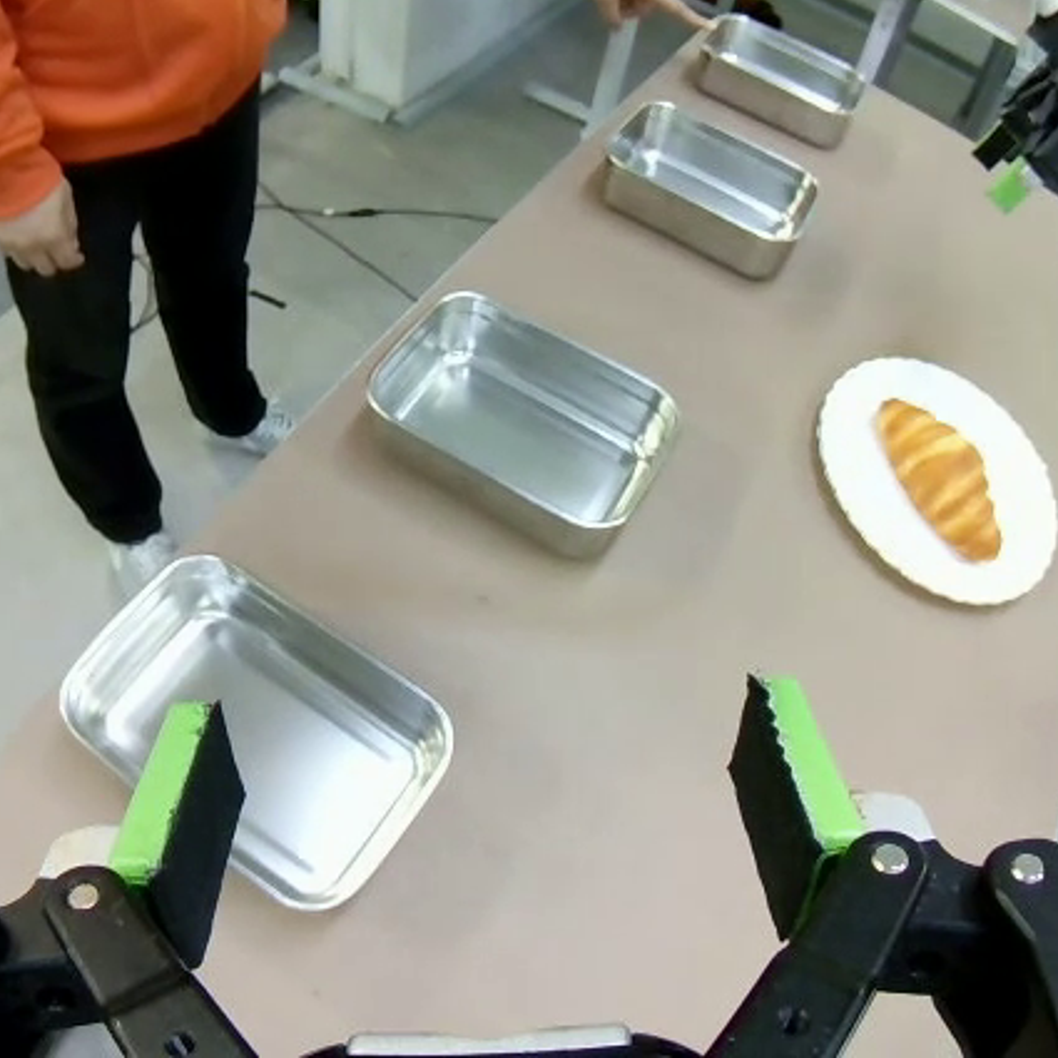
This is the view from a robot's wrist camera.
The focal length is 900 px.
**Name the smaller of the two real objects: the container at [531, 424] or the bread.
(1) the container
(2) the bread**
2

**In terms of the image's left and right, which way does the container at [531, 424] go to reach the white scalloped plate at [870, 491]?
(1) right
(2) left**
1

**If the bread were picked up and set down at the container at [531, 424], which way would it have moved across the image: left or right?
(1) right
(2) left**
2

